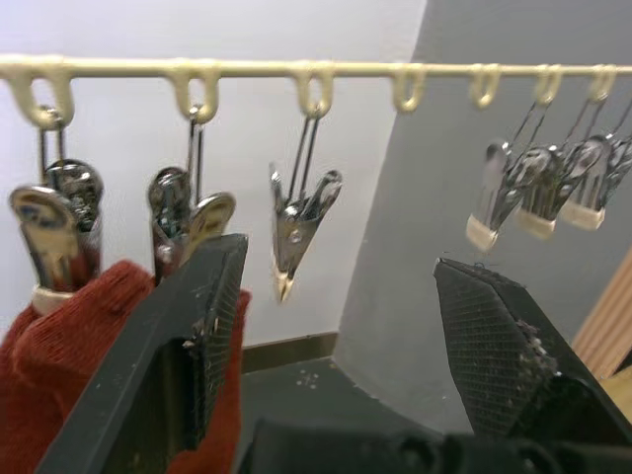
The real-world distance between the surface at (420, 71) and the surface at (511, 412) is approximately 158 mm.
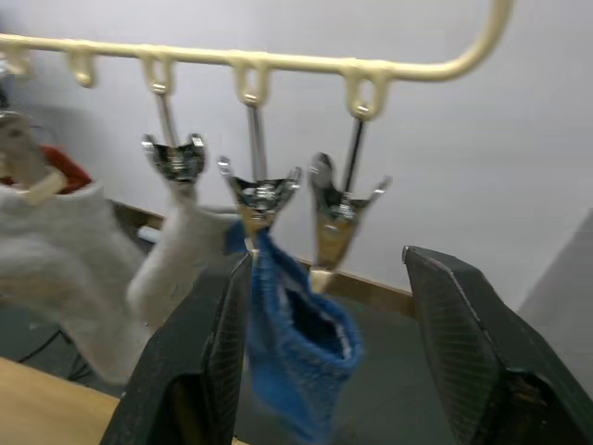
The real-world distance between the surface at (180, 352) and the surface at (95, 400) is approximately 284 mm.
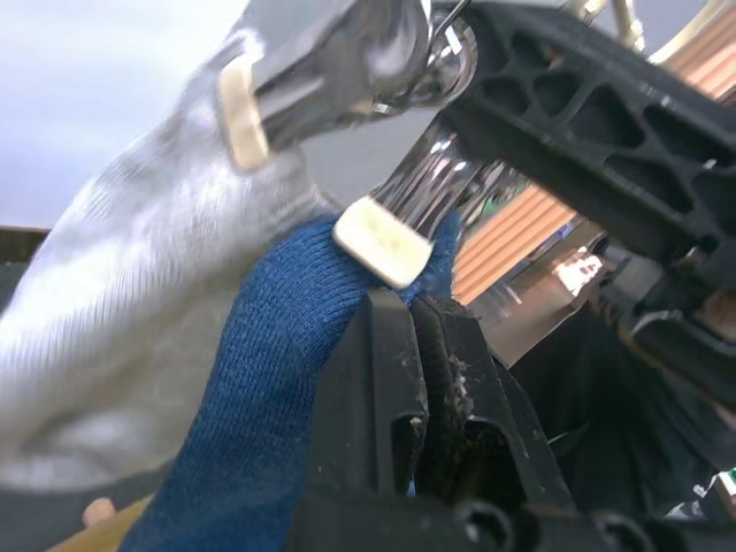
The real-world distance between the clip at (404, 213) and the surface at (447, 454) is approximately 56 mm.
